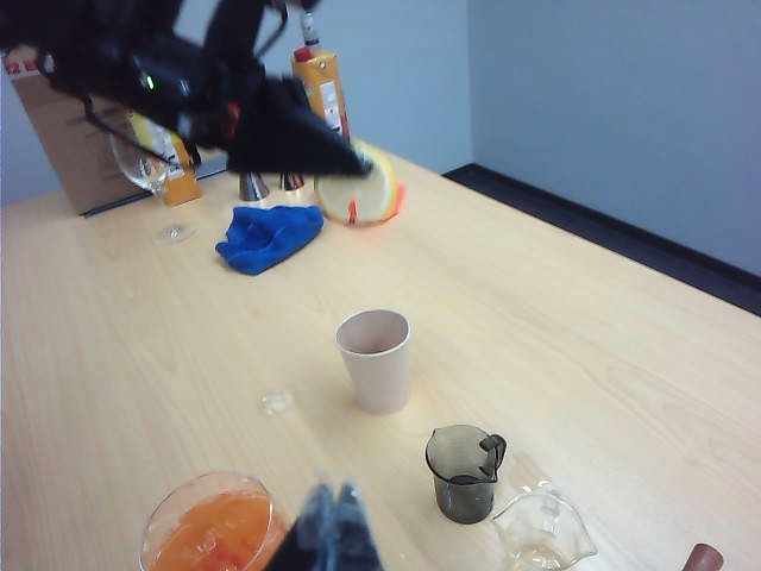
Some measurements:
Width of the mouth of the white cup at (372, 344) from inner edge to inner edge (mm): 66
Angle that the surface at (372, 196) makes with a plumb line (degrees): 13
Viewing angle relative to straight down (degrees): 56
